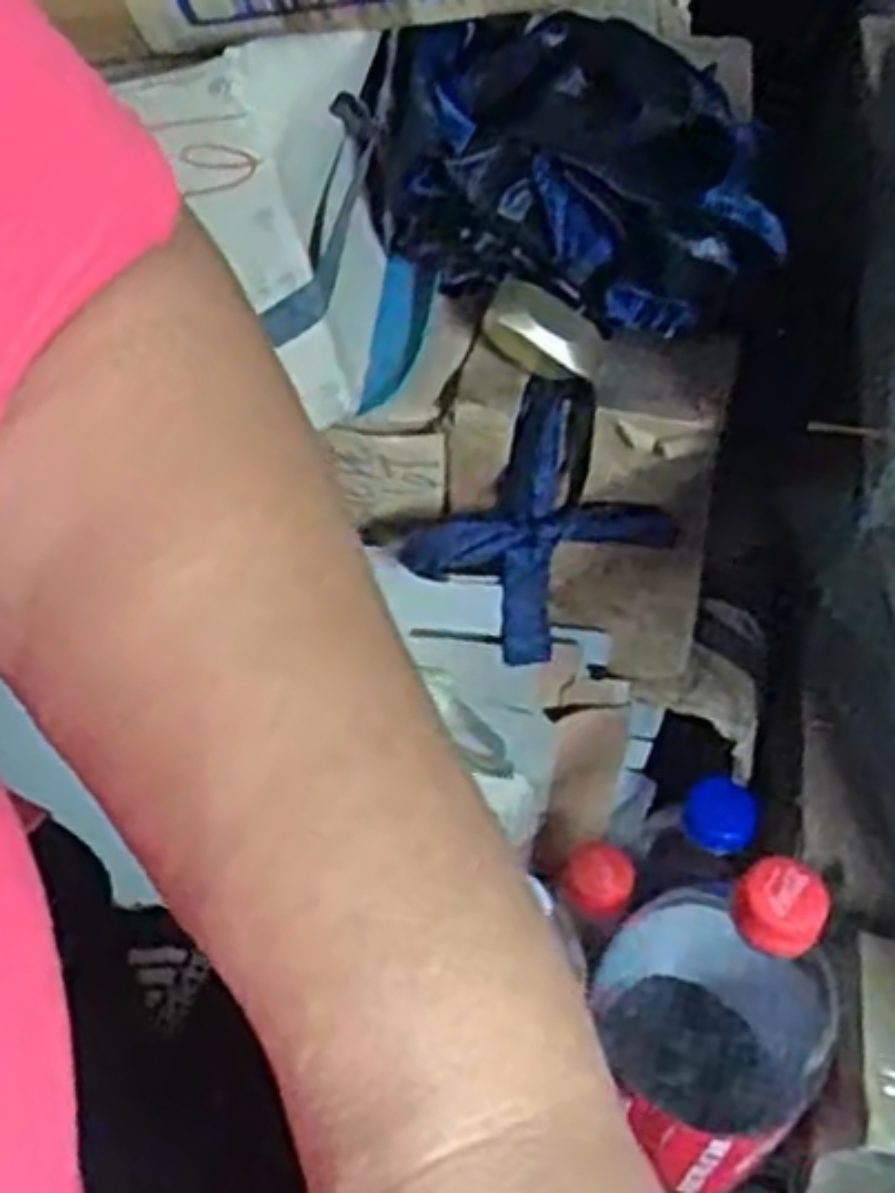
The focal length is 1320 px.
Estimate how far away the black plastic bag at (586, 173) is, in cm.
54.0
